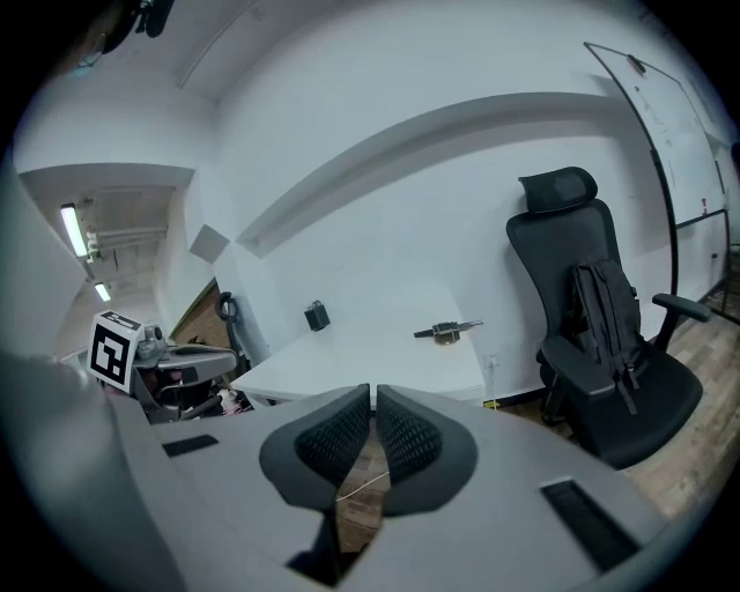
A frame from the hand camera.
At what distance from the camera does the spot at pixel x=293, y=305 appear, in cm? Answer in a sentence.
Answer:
The camera is 115.3 centimetres from the spot at pixel x=293, y=305.
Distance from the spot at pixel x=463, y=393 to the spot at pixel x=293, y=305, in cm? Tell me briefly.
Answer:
Approximately 114.4 centimetres.
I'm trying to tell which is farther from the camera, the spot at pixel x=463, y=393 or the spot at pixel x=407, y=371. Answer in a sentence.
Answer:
The spot at pixel x=407, y=371 is more distant.
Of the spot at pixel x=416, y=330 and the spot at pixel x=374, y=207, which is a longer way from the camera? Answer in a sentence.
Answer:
The spot at pixel x=374, y=207 is more distant.
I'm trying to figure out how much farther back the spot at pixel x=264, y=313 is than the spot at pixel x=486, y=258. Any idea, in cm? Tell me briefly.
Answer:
About 37.8 centimetres further away.
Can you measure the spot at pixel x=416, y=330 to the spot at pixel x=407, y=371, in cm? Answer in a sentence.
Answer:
The distance is about 20.8 centimetres.
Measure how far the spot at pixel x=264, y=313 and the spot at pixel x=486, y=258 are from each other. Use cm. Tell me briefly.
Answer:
Looks like 134.5 centimetres.
